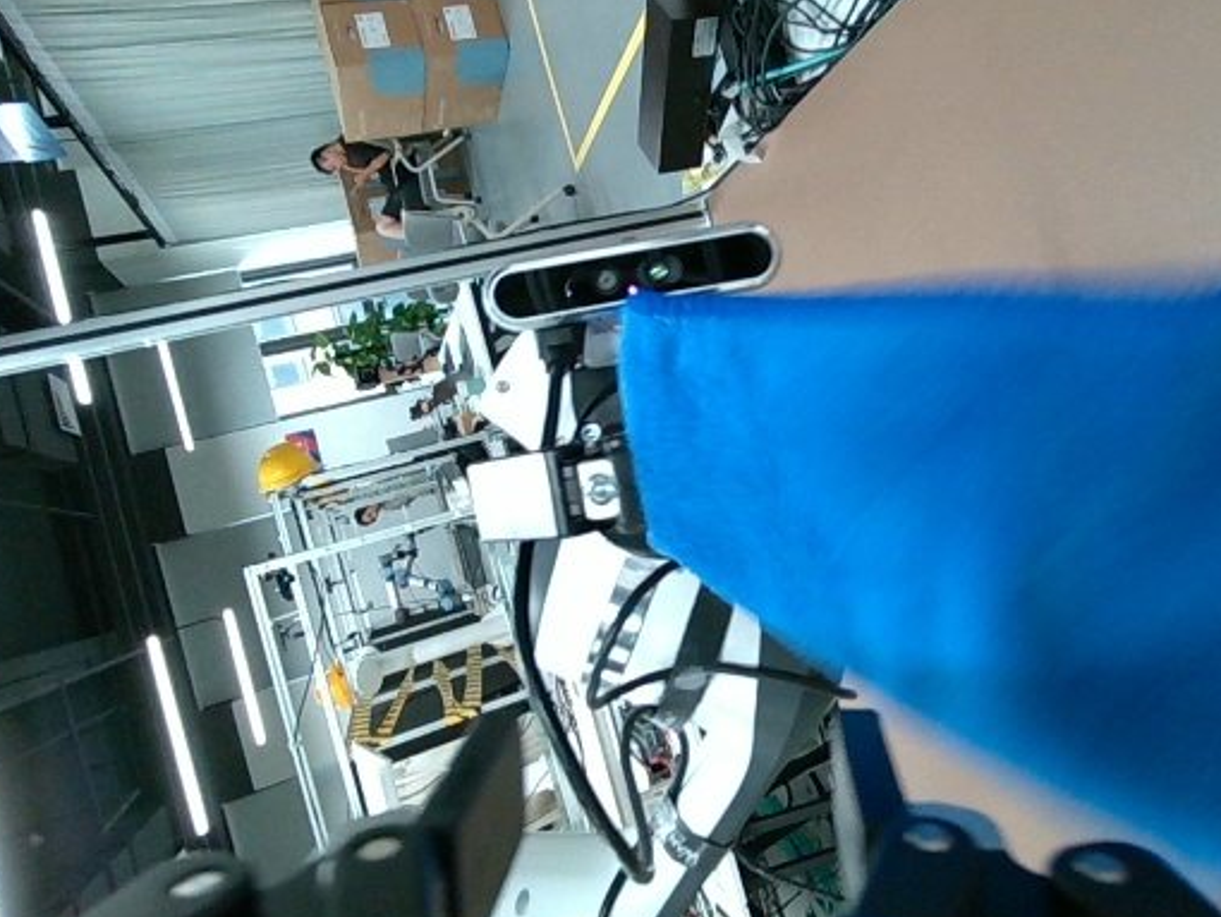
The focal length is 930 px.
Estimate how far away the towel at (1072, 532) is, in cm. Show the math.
Physical size ≈ 8.7 cm
Edge pixels: (1056, 282), (1090, 803)
Size in pixels = √((1090 − 1056)² + (803 − 282)²) = 522 px
Depth = focal length × physical size ÷ size in pixels = 930 × 8.7 ÷ 522 = 15.5 cm
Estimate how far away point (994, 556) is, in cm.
15.9
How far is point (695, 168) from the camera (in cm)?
149.8
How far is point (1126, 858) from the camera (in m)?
0.10
